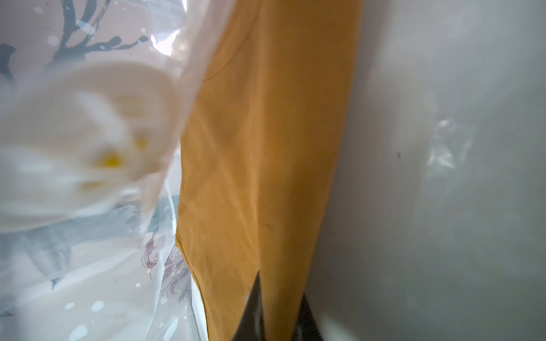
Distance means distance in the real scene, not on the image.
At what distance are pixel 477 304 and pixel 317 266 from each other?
0.057 meters

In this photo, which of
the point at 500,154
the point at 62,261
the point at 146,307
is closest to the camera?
the point at 500,154

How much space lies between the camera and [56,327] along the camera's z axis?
1.412 ft

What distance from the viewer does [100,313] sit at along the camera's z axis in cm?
47.0

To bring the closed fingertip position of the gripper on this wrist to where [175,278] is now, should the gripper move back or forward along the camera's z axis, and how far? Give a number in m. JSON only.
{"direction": "forward", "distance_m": 0.463}

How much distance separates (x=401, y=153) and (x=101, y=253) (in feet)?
2.106

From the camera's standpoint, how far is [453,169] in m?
0.051

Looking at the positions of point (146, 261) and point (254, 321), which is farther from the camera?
point (146, 261)

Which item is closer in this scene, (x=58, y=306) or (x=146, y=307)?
(x=58, y=306)

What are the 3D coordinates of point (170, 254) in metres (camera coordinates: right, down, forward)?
(-0.295, 0.229, 0.546)

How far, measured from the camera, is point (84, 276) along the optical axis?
45.0 centimetres

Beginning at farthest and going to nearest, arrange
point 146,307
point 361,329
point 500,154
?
point 146,307
point 361,329
point 500,154

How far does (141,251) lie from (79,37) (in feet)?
1.588

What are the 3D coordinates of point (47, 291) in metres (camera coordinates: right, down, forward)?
(-0.496, 0.251, 0.420)

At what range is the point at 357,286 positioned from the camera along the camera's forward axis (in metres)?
0.080

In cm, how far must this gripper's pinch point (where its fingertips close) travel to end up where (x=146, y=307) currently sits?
63.1

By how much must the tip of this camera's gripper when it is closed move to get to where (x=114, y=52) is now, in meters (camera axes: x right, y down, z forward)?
(-0.373, -0.303, 0.350)

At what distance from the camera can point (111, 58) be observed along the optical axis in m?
0.443

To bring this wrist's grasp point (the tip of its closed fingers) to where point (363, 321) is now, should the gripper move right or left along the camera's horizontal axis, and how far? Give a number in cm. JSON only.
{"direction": "right", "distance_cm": 3.6}

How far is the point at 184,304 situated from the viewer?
579mm

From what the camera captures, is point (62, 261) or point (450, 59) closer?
point (450, 59)

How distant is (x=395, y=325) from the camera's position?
0.068m

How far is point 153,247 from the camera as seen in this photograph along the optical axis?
52.2cm

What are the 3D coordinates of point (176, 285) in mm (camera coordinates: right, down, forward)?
(-287, 320, 562)

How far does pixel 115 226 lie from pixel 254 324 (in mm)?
571

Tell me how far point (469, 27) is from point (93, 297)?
0.715 meters

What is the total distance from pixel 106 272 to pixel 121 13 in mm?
582
